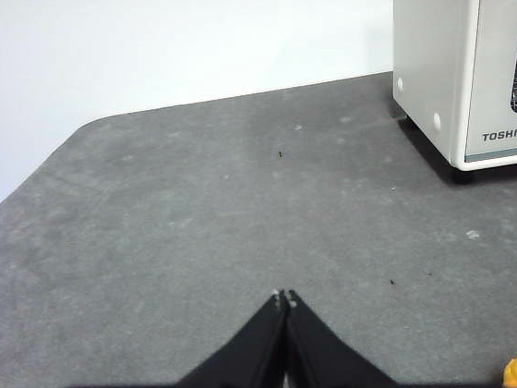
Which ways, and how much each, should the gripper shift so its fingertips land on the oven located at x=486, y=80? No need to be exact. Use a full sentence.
To land the fingertips on the oven located at x=486, y=80, translate the gripper 15 centimetres right, 6 centimetres up and 24 centimetres forward.
